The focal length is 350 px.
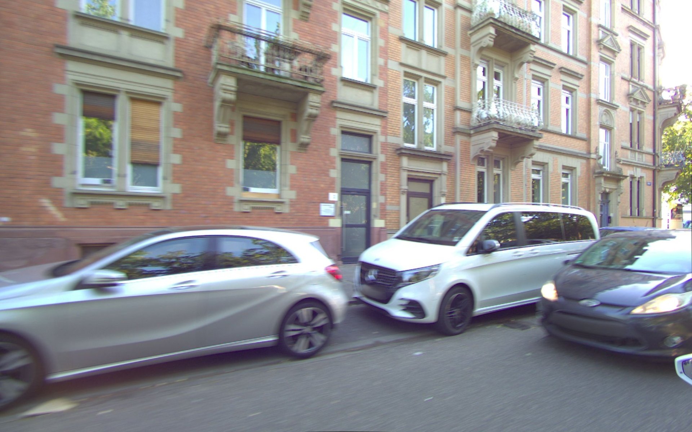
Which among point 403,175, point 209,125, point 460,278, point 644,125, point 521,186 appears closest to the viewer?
point 460,278

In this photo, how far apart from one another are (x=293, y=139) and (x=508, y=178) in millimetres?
9271

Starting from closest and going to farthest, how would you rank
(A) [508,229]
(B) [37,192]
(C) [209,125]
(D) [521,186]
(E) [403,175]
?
(A) [508,229] → (B) [37,192] → (C) [209,125] → (E) [403,175] → (D) [521,186]

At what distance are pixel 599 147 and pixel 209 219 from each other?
66.0 ft

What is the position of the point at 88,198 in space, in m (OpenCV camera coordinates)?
(-5.57, -0.40, 7.59)

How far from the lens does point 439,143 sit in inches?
503

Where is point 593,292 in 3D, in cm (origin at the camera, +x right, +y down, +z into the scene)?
(291, 84, 421)

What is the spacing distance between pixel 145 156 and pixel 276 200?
3.26 metres

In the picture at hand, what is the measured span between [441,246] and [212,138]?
21.1ft

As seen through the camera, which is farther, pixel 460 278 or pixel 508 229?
pixel 508 229

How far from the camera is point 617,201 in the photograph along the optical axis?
19.3 metres

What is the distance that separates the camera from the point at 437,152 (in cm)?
1231

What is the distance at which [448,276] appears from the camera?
4.94 meters

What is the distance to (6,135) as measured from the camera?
6971mm

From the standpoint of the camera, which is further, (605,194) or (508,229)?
(605,194)

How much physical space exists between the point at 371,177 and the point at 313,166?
2.09 meters

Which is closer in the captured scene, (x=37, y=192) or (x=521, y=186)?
(x=37, y=192)

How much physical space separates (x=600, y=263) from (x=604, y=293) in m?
0.93

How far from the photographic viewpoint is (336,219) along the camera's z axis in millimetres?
10607

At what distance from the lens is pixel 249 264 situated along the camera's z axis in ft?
12.6

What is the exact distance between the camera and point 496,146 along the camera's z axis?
14.1 metres

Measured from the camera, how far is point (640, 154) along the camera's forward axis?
20.7 metres

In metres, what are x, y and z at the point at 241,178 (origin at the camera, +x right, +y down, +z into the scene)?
(-2.87, -1.03, 9.51)
